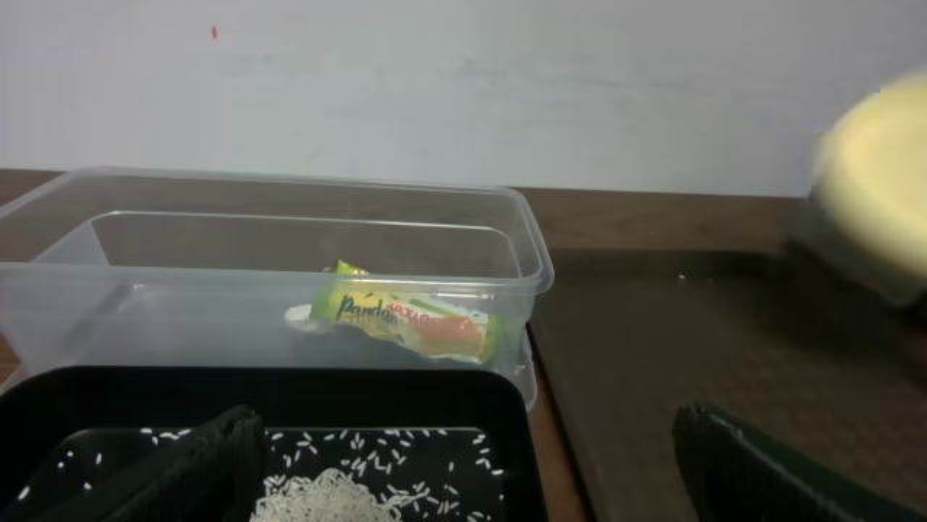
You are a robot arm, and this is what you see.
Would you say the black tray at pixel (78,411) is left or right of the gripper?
left

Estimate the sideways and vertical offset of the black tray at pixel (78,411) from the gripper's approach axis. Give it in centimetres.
left by 21.5 / down by 11.5

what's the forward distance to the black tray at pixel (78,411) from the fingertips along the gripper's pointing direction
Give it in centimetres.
12.4

